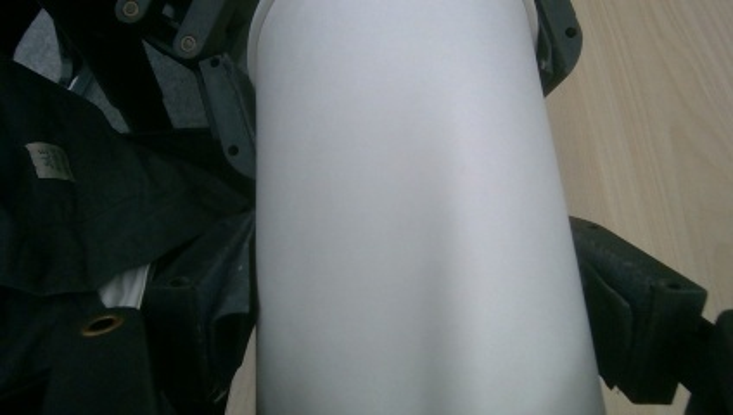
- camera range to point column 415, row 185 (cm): 7
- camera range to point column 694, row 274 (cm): 19
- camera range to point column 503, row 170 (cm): 7
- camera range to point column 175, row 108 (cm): 98
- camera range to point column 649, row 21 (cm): 27
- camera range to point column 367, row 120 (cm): 7
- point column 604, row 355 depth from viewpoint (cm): 7
